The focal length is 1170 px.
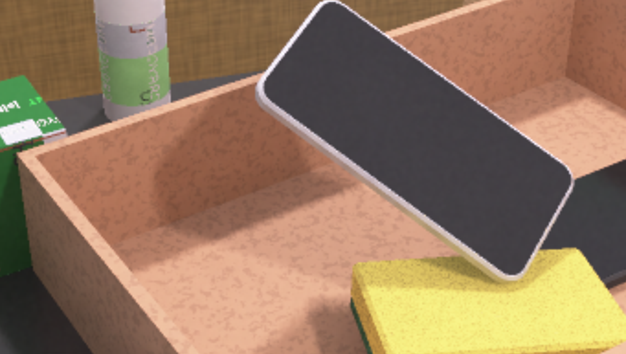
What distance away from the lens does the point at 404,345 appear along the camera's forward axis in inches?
20.29

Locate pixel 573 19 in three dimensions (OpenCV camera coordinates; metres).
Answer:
(0.163, -0.100, 0.764)

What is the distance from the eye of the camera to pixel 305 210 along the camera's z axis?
66.4cm

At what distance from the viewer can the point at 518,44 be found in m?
0.75

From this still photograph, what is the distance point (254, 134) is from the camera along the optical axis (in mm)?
655

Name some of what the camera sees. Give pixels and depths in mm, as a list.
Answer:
- bottle (131, 26): 698 mm
- phone (417, 140): 562 mm

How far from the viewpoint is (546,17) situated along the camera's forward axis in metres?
0.75

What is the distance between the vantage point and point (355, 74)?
1.852 ft

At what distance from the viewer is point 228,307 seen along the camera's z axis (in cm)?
59.5

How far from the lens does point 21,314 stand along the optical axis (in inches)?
23.24

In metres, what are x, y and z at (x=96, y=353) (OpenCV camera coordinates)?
(-0.104, 0.085, 0.564)
